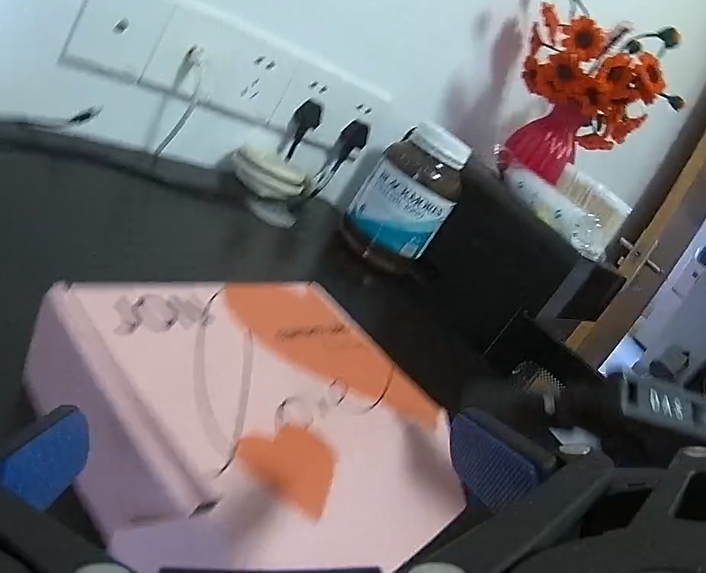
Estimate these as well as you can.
[request] Quick sanity check: point <608, 25> more than 200 centimetres out from the camera?
[reply] no
[request] Depth estimate for point <24, 202>, please. Reply in plain English.
[reply] It's 34.9 centimetres away.
[request] Determine whether point <552, 198> is located at a distance greater than 30 centimetres from the camera.
[reply] yes
[request] Please tell me the depth of point <482, 200> as seen from the camera. Reply in plain English.
[reply] Close to 65.4 centimetres.
[request] What margin of depth does point <400, 78> have over point <118, 262>? Reply in plain English.
[reply] About 36.5 centimetres.
[request] Point <482, 200> is how far from point <118, 262>? Reply in plain English.
[reply] Straight line: 43.6 centimetres.
[request] Find the depth of point <178, 307>. Reply in plain English.
[reply] Point <178, 307> sits about 24.4 centimetres away.
[request] Give the 3D distance separating point <24, 202> and point <552, 198>. Reply in plain English.
[reply] ~53.4 centimetres
